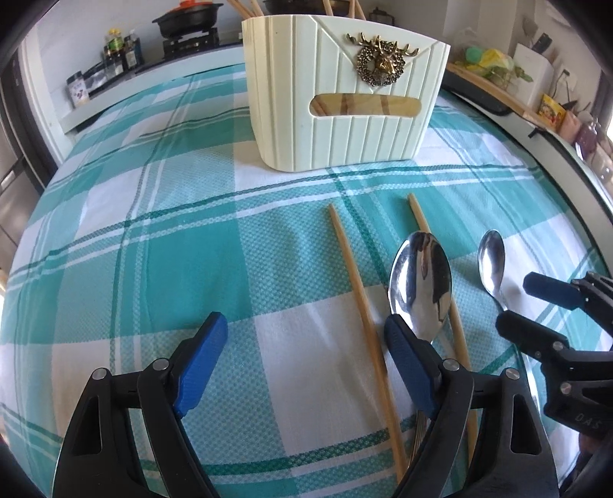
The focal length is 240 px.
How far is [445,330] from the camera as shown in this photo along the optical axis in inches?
4.44

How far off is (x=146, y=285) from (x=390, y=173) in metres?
0.204

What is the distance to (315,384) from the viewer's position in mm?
100

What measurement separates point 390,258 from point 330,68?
127mm

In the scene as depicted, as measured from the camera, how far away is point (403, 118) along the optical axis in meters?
0.160

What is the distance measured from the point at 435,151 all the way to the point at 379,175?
0.335 feet

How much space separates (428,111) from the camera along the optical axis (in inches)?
6.17

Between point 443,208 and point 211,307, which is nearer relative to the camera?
point 211,307

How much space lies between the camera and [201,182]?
0.177m

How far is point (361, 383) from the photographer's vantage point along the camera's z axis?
100 mm

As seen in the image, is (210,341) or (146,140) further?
(146,140)

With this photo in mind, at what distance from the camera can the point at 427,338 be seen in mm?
106

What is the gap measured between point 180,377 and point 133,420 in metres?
0.073

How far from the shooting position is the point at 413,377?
75 mm

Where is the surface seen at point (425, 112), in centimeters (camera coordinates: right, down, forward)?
(10.4, -12.1, 15.8)

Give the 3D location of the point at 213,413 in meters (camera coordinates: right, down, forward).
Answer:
(-0.044, 0.077, 0.089)

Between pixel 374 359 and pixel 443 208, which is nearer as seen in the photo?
pixel 374 359

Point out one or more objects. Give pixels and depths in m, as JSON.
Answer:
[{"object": "large polished steel spoon", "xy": [419, 283], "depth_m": 0.114}]
